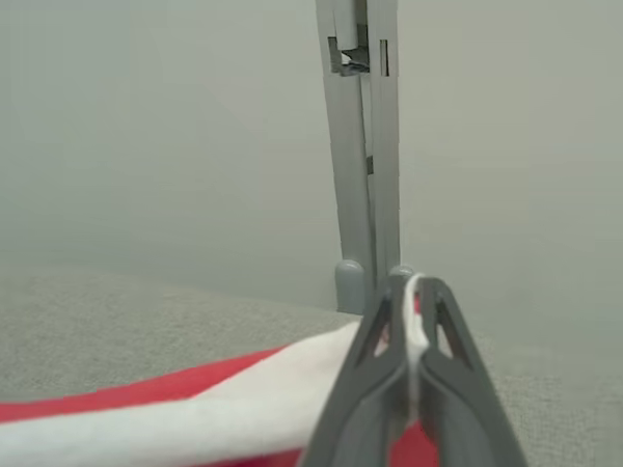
Which is further off, the point at <412, 132> or the point at <73, 26>?
Answer: The point at <73, 26>.
Is the point at <289, 167> out past 40 inches from the camera?
Answer: No.
Estimate the true distance between the point at <544, 88> and the point at <295, 324>. Give it in inches.
Answer: 12.8 inches.
I'd like the distance from the camera to the point at <544, 88>. Give it in inches.
Answer: 18.1 inches.
